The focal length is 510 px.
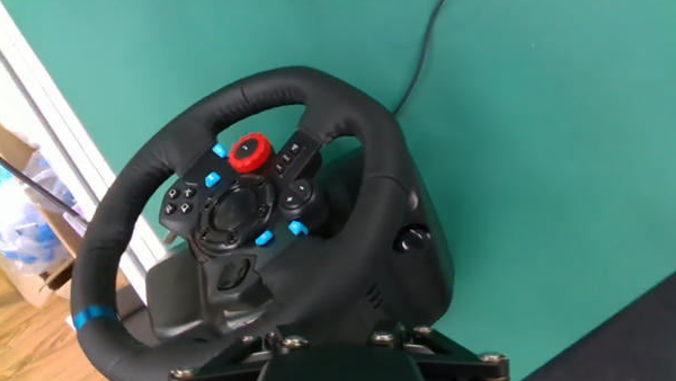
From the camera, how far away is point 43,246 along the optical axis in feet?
3.98

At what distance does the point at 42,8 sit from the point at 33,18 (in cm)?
1.5

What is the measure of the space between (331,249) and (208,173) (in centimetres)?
17.2

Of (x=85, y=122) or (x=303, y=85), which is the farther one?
(x=85, y=122)

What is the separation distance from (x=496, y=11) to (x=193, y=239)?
0.37 meters

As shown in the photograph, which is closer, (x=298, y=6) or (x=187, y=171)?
(x=187, y=171)

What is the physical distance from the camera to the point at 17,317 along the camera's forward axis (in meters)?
1.57

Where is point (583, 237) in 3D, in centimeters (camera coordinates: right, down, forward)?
(25.1, 4.8, 52.0)

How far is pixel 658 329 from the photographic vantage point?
509mm

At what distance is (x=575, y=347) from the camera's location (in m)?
0.53

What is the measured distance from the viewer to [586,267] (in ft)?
1.71

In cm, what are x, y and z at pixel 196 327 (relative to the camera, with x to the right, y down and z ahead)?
(-11.6, 11.2, 41.7)

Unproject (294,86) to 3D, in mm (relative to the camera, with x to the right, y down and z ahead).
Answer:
(-35, -85, 418)

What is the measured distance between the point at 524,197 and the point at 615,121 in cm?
11.5

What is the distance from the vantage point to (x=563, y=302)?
527mm

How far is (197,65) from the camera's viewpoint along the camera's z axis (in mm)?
548

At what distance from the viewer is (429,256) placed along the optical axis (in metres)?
0.42

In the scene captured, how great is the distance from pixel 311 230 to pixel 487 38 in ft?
0.95

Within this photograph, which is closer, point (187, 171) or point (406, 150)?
point (406, 150)

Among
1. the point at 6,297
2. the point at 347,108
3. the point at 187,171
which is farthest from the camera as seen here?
the point at 6,297

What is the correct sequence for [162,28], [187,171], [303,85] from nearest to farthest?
1. [303,85]
2. [187,171]
3. [162,28]

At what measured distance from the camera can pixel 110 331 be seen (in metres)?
0.36

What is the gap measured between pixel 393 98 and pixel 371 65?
0.04 m
